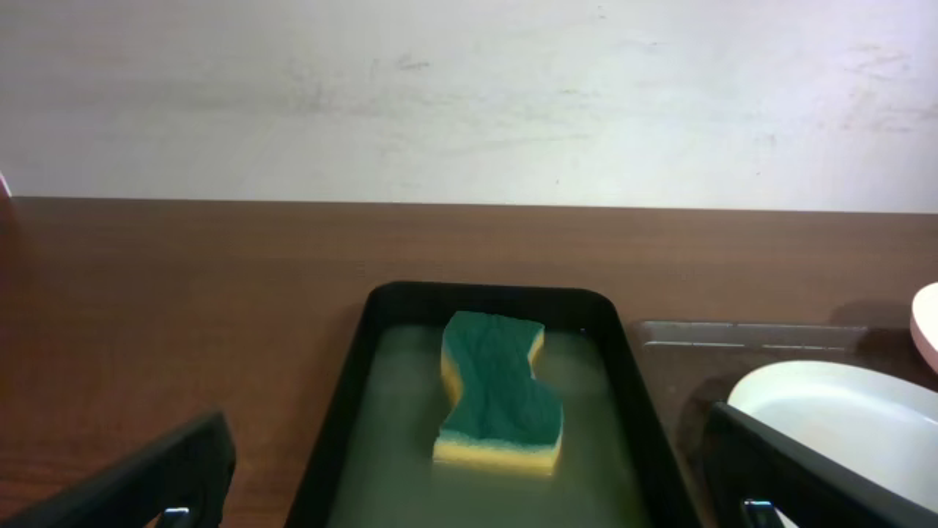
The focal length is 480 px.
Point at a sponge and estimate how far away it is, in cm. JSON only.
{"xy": [503, 424], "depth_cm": 26.7}
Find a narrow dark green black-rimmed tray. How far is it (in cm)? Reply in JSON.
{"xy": [375, 484], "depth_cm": 26.2}
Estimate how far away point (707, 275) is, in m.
0.49
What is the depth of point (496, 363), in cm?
31.2
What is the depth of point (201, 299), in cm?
41.7
